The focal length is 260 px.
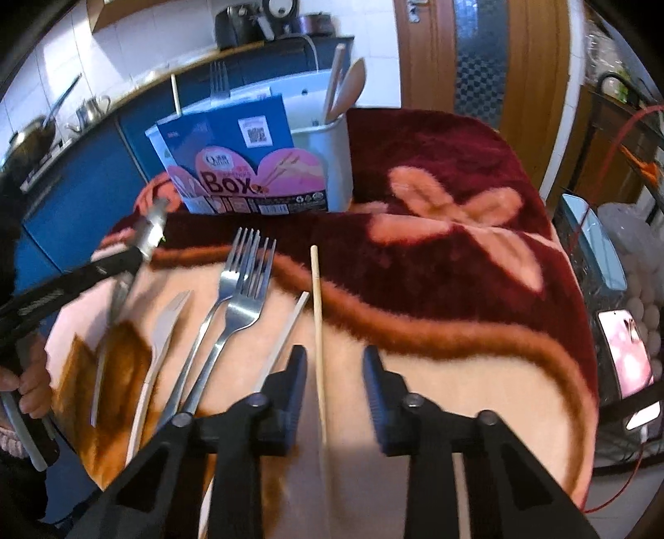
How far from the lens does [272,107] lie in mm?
126

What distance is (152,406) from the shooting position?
0.414 ft

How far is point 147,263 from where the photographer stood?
8.12 inches

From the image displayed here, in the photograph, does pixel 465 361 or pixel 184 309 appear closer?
pixel 465 361

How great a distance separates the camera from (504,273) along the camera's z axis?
14.7 cm

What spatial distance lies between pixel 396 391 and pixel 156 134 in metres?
0.274

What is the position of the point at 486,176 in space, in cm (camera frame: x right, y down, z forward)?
(16.3, -11.9, 21.6)

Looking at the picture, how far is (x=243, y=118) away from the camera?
0.436 feet

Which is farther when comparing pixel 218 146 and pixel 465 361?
pixel 218 146

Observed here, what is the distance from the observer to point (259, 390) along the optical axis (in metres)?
0.127

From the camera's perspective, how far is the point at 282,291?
0.165 m

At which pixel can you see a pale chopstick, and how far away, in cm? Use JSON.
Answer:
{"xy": [291, 324], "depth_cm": 14.7}

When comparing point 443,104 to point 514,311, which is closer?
point 514,311

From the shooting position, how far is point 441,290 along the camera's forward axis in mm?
149

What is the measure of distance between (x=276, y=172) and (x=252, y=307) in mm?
101

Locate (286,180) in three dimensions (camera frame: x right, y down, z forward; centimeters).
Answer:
(-3.5, -8.2, 18.1)

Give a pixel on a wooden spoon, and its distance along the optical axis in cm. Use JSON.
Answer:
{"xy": [351, 89], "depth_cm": 12.4}

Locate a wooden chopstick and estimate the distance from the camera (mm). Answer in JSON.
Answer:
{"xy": [318, 315], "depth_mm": 149}

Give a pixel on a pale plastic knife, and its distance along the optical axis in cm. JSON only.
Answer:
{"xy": [164, 328], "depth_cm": 15.7}

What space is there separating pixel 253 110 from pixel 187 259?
13.7 centimetres

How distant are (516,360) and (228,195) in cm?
25.2

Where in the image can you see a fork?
(219, 81)
